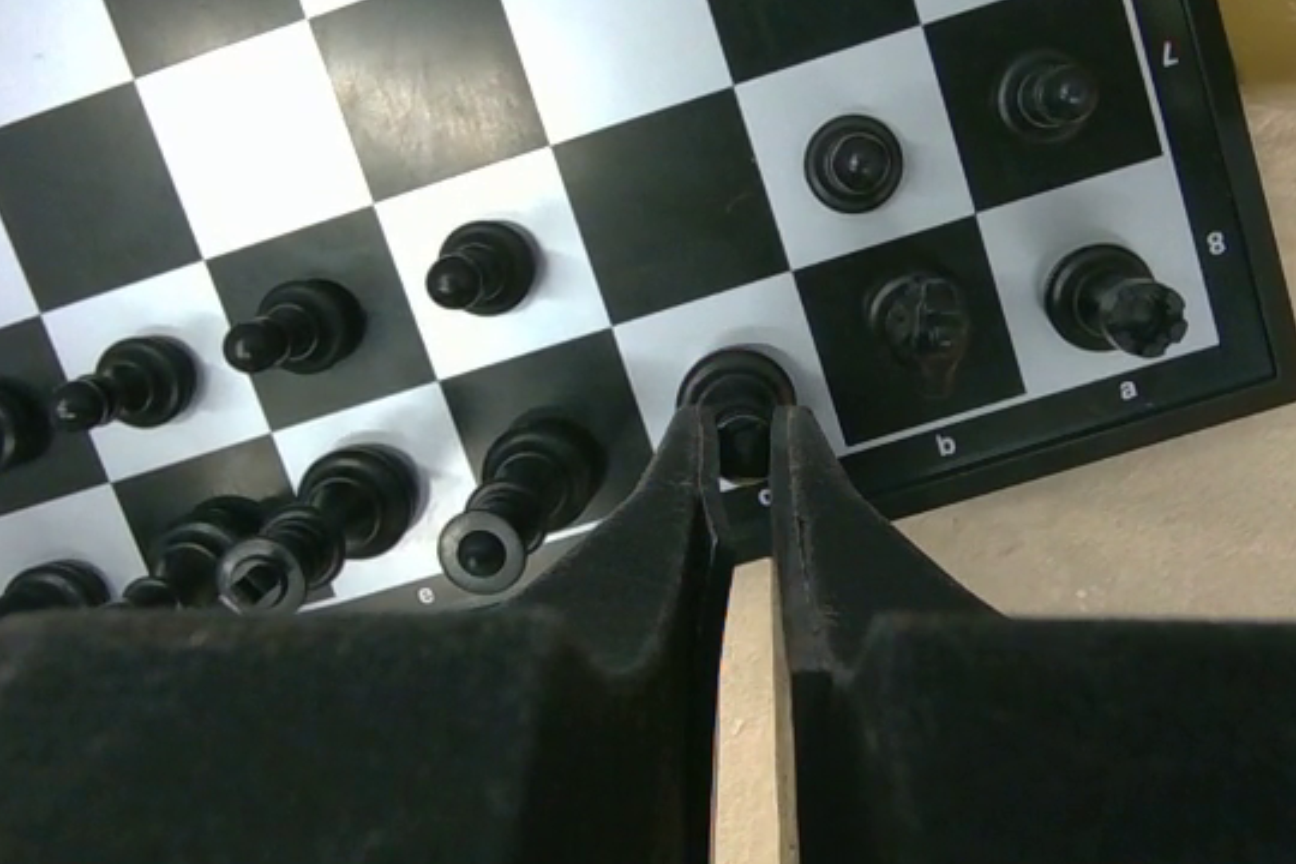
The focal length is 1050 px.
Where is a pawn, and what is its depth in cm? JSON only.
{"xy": [303, 330], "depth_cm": 17.1}
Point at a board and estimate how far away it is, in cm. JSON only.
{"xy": [212, 6], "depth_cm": 16.9}
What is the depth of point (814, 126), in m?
0.17
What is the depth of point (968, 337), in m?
0.17
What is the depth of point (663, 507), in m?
0.10
